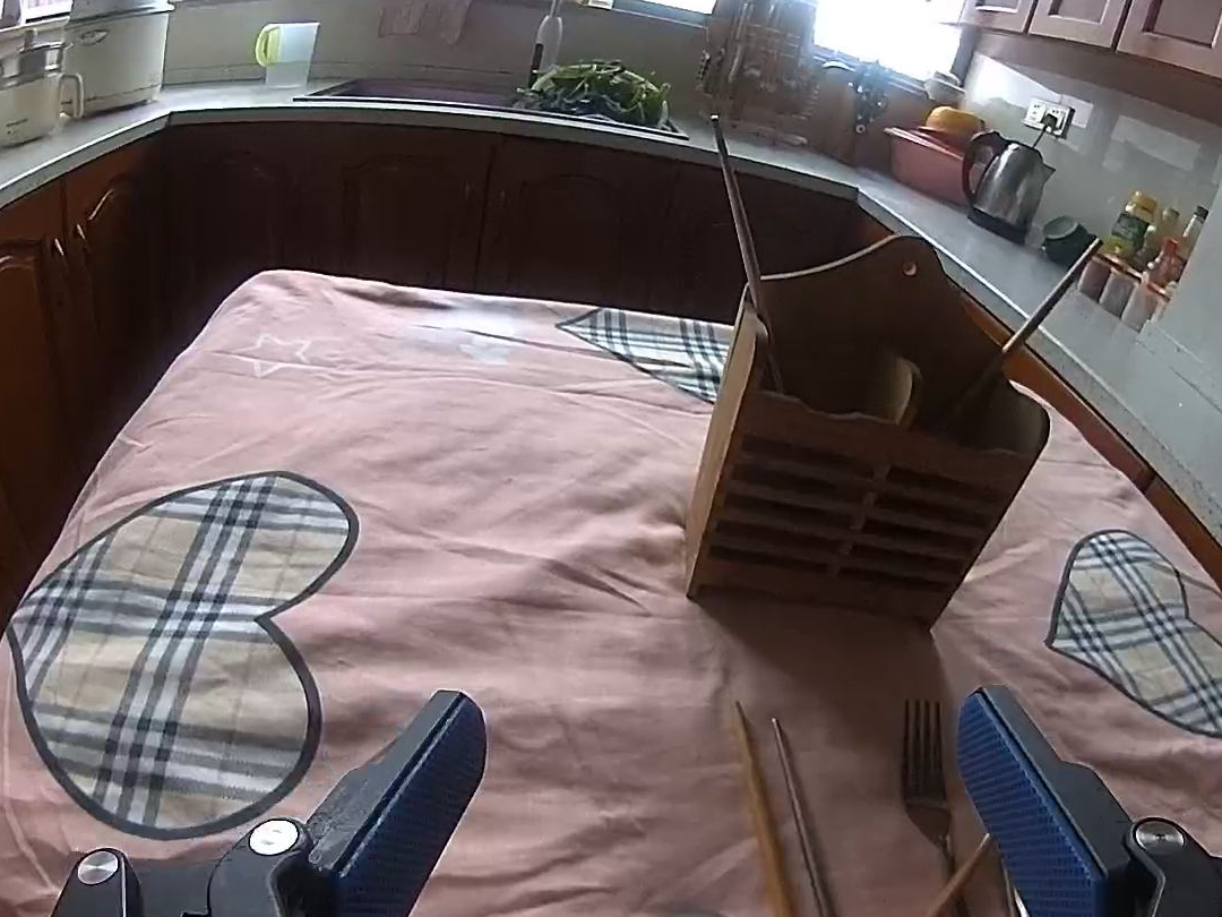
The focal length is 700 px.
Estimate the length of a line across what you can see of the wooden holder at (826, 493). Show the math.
Real span ~ 18.9 cm
Edge pixels: (836, 605), (924, 243)
Span in pixels = sqrt((924 - 836)**2 + (605 - 243)**2) = 373 px
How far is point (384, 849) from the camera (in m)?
0.075
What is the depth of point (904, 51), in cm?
174.8
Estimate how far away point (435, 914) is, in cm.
18.8
